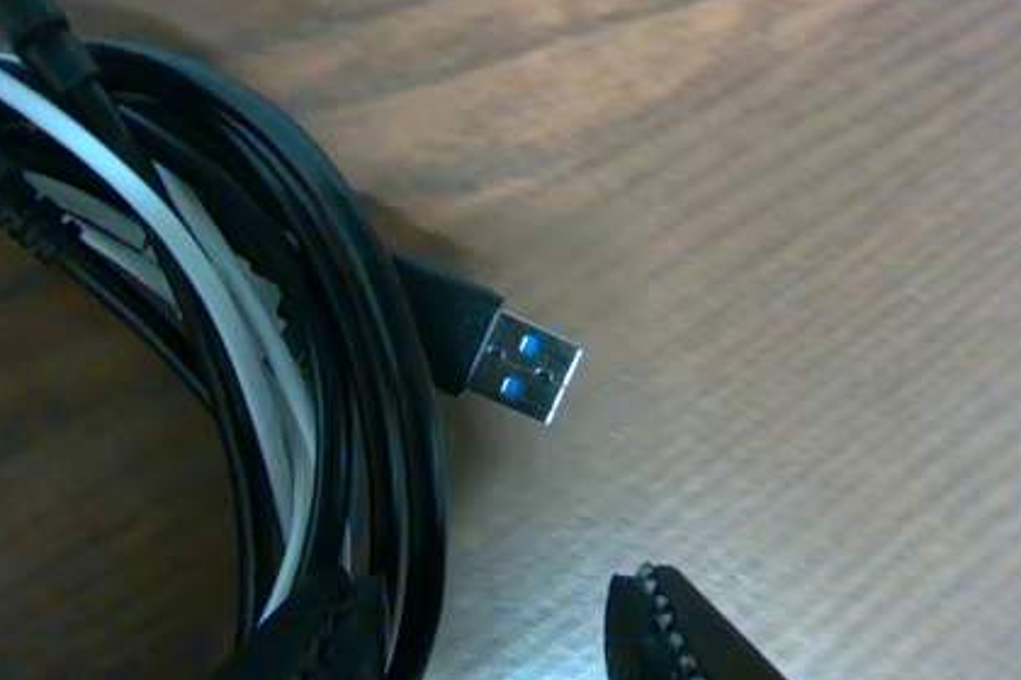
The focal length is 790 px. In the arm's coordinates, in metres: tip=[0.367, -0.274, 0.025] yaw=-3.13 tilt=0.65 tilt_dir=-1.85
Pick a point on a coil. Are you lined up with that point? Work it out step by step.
Coil: pixel (409, 503)
Spot straight below the gripper: (449, 575)
Gap right in the image ≈ -0.010 m
Gap up in the image ≈ 0.013 m
Image right, in the arm's axes = (cos(yaw), sin(yaw)) = (cos(-3.13), sin(-3.13)) = (-1.000, -0.012)
Image up, in the arm's axes = (-sin(yaw), cos(yaw)) = (0.012, -1.000)
Move = gap right * image right + gap up * image up = -0.010 * (-1.000, -0.012) + 0.013 * (0.012, -1.000) = (0.010, -0.013) m
New position = tip + move = (0.367, -0.274) + (0.010, -0.013) = (0.377, -0.287) m
Distance to move = sqrt(0.010^2 + (-0.013)^2) = 0.016 m
Lined up (within 0.02 m)? 0.016 < 0.02, so yes
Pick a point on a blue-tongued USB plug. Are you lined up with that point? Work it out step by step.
Blue-tongued USB plug: pixel (526, 365)
Spot straight below the gripper: (449, 575)
Gap right in the image ≈ 0.008 m
Gap up in the image ≈ 0.033 m
Image right, in the arm's axes = (cos(yaw), sin(yaw)) = (cos(-3.13), sin(-3.13)) = (-1.000, -0.012)
Image up, in the arm's axes = (-sin(yaw), cos(yaw)) = (0.012, -1.000)
Move = gap right * image right + gap up * image up = 0.008 * (-1.000, -0.012) + 0.033 * (0.012, -1.000) = (-0.008, -0.033) m
New position = tip + move = (0.367, -0.274) + (-0.008, -0.033) = (0.359, -0.307) m
Distance to move = sqrt((-0.008)^2 + (-0.033)^2) = 0.034 m
Lined up (within 0.02 m)? 0.034 >= 0.02, so no
